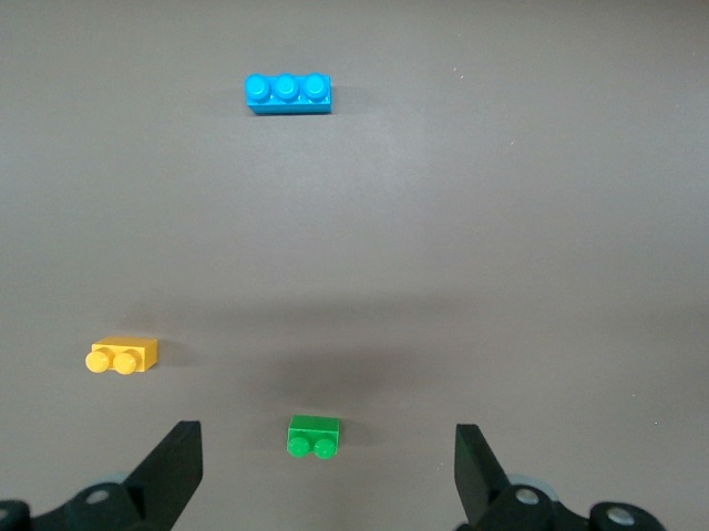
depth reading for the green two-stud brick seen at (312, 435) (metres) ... 0.530
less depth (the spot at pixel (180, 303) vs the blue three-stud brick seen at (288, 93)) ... blue three-stud brick seen at (288, 93)
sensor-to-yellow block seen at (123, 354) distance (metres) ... 0.495
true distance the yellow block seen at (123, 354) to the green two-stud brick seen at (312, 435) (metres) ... 0.244
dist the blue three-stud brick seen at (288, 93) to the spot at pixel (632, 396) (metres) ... 0.589
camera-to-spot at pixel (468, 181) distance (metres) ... 0.533
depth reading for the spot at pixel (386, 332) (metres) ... 0.555
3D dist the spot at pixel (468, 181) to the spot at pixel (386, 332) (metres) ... 0.216
